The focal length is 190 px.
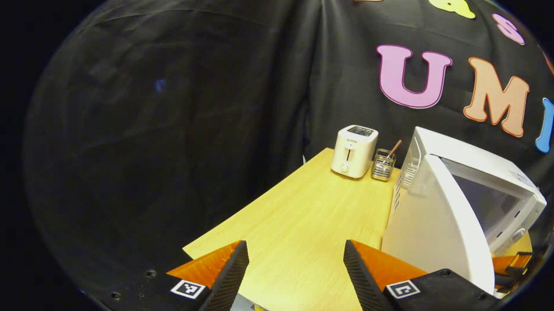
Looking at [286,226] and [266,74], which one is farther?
[266,74]

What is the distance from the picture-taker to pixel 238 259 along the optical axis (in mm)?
111

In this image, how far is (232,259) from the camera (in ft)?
0.338

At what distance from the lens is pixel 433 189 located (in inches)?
7.34

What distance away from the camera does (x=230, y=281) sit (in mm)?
86

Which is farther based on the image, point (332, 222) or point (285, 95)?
point (285, 95)

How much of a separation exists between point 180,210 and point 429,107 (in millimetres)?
1008

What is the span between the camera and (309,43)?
0.700m

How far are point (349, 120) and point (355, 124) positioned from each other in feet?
0.107

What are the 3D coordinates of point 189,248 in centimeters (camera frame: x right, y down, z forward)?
(-18.3, 20.8, 30.5)

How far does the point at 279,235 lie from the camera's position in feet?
1.214

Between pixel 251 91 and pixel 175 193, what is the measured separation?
441mm

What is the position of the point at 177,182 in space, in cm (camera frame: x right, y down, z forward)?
(-29.8, 8.8, 49.5)

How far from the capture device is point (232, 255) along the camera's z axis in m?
0.110

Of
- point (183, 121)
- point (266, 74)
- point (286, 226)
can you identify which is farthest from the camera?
point (266, 74)

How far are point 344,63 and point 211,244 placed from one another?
899 millimetres

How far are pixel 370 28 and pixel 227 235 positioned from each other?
1003 millimetres

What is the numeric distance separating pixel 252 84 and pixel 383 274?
25.41 inches

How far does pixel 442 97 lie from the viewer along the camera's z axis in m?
0.486

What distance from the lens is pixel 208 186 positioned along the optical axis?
58.3 centimetres

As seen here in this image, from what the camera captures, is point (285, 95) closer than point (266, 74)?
No

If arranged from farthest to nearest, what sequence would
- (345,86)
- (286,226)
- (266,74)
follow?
(345,86), (266,74), (286,226)

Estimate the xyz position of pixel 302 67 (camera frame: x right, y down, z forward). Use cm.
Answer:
(10.4, -44.4, 74.5)
